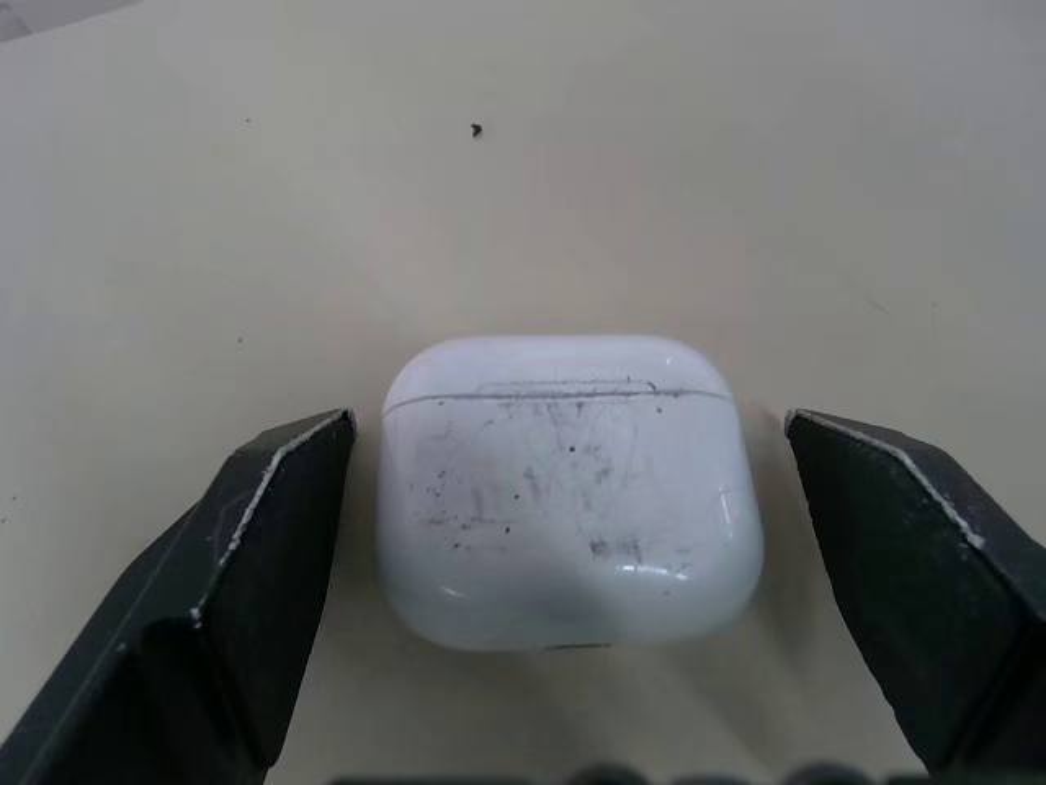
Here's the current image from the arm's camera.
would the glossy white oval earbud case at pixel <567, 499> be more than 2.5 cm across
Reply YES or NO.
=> YES
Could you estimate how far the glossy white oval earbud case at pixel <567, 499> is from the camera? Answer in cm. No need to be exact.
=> 8 cm
